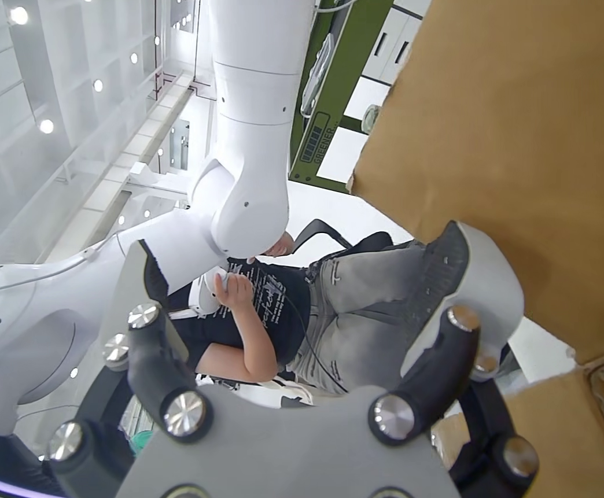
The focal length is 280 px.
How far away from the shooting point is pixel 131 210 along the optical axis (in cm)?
525.1

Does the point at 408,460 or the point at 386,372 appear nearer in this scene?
the point at 408,460

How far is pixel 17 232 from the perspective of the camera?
367.3 centimetres

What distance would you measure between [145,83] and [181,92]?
0.770 meters

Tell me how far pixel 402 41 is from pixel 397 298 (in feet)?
4.604

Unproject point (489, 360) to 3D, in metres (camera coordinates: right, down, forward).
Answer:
(0.051, 0.031, 0.076)

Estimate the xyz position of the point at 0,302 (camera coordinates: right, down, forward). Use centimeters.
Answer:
(-27.5, 5.0, 23.4)

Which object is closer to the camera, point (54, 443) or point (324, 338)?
point (54, 443)

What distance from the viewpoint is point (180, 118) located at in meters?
5.821

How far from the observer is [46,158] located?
13.533 feet

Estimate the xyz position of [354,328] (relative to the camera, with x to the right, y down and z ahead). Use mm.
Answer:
(121, 190, 676)

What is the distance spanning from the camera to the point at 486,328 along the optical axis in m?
0.077

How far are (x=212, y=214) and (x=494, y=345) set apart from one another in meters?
0.284

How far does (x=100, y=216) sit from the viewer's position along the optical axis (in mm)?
4567

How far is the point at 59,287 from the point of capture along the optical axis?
0.880ft

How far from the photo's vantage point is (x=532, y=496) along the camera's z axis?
11.2cm

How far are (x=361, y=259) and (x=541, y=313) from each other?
2.083ft

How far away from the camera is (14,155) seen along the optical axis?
3614mm

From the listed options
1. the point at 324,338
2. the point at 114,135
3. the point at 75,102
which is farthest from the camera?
the point at 114,135

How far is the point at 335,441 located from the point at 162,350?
48 millimetres

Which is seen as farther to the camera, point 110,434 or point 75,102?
point 75,102

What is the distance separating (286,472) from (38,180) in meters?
5.968

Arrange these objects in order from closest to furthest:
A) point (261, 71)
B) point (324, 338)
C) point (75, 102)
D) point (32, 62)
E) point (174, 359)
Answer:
1. point (174, 359)
2. point (261, 71)
3. point (324, 338)
4. point (32, 62)
5. point (75, 102)
